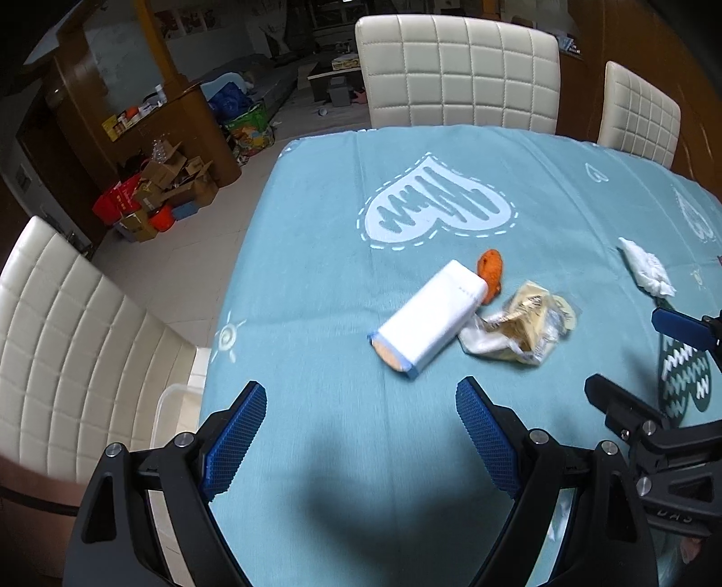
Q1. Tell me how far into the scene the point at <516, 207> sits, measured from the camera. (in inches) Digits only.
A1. 9.7

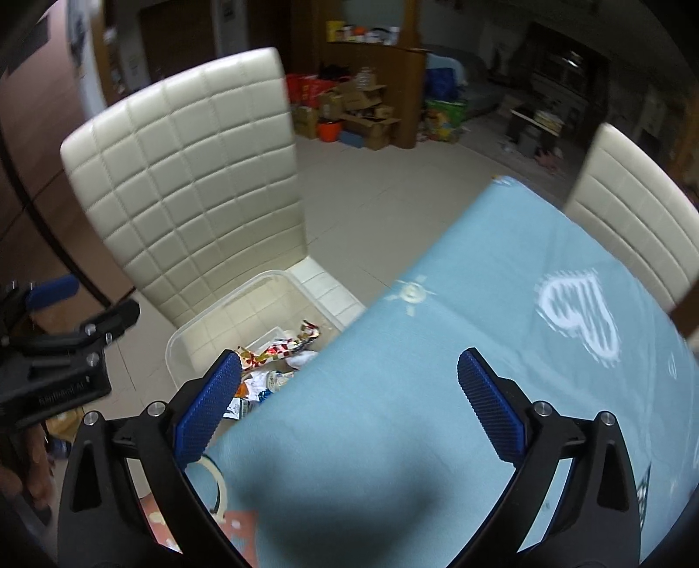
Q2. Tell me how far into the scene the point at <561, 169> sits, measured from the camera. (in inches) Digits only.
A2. 85.0

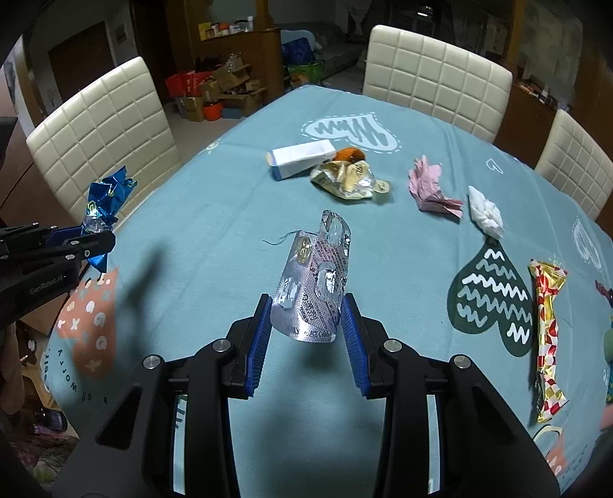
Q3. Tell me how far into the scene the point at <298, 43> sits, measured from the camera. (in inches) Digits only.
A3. 74.6

